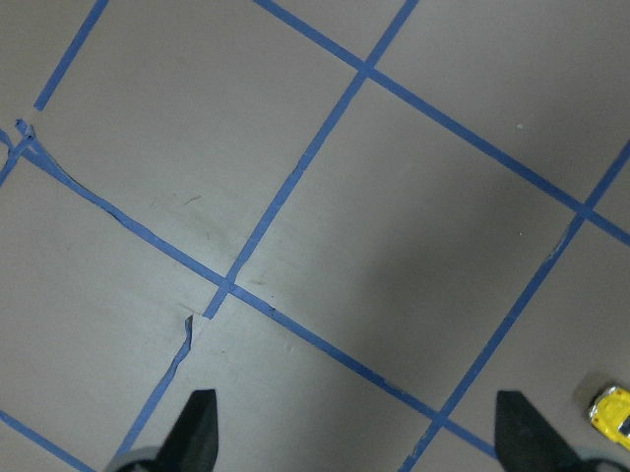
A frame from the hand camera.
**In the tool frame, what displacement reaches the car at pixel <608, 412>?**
Right: 24.9cm, then down: 12.8cm, then forward: 24.0cm

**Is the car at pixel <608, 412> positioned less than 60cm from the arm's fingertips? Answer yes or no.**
Yes

